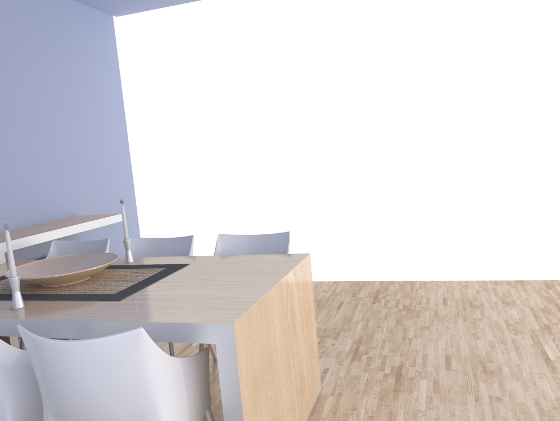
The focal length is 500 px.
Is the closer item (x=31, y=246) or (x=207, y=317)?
(x=207, y=317)

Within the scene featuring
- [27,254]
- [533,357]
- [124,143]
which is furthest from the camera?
[124,143]

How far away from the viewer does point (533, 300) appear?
3.64 metres

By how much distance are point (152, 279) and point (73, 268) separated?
0.52 meters

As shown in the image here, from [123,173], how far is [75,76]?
3.37 ft

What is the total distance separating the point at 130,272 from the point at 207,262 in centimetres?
37

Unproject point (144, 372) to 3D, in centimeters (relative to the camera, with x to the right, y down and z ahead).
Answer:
(-38, 46, 141)

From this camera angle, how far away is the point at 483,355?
282cm

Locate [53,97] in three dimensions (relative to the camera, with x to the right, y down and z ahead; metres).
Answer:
(-1.86, -0.92, 4.11)

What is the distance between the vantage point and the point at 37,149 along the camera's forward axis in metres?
3.90

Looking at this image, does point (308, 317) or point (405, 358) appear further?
point (405, 358)

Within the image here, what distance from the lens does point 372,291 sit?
4211mm

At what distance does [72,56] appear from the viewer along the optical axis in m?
4.35

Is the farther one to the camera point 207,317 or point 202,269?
point 202,269

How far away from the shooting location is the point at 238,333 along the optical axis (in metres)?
1.59

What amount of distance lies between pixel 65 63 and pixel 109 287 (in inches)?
112

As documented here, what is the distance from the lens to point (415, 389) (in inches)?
98.7

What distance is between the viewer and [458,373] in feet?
8.63

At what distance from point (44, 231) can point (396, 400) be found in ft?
8.22

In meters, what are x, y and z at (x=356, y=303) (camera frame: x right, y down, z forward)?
(0.60, 0.73, 3.93)

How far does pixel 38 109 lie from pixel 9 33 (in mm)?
578

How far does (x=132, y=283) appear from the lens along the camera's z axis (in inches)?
86.2

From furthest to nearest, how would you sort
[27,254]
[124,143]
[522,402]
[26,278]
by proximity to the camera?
1. [124,143]
2. [27,254]
3. [522,402]
4. [26,278]
